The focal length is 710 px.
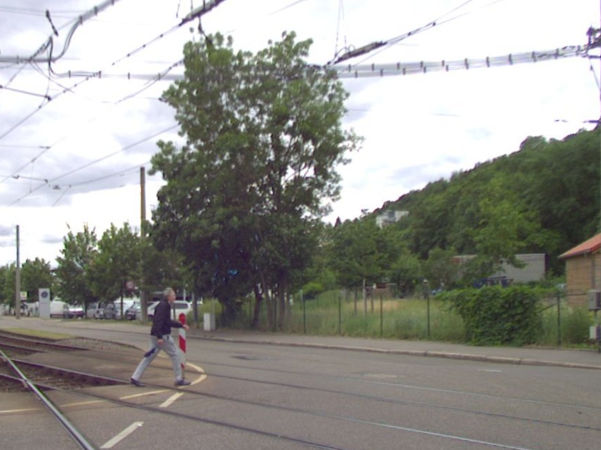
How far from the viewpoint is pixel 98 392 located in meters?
11.0

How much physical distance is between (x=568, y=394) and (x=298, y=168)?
22.9 meters

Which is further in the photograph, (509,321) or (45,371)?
(509,321)

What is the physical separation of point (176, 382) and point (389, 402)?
3916mm

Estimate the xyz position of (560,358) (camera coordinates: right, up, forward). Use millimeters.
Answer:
(5993, -3125, 18087)

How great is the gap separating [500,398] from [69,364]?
977 cm

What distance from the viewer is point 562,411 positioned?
9544 millimetres

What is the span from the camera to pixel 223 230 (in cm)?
3668

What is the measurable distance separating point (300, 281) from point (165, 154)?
9018 millimetres

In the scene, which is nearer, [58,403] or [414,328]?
[58,403]

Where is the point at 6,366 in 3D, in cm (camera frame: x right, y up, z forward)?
(-754, -352, 1703)

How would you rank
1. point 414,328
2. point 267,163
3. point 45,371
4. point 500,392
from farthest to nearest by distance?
point 267,163, point 414,328, point 45,371, point 500,392

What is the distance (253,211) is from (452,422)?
2802 centimetres

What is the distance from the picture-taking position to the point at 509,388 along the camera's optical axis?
11.8m

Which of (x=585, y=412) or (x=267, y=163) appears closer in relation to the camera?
(x=585, y=412)

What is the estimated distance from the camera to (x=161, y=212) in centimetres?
3317

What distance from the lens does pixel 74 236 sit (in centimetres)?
6795

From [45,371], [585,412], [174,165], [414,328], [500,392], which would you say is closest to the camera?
[585,412]

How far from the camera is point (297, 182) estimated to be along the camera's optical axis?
36.5m

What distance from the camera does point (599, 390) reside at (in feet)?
38.6

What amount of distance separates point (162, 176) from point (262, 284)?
7.86 m

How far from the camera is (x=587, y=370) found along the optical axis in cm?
1572

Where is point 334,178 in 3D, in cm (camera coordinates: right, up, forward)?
(153, 227, 3751)
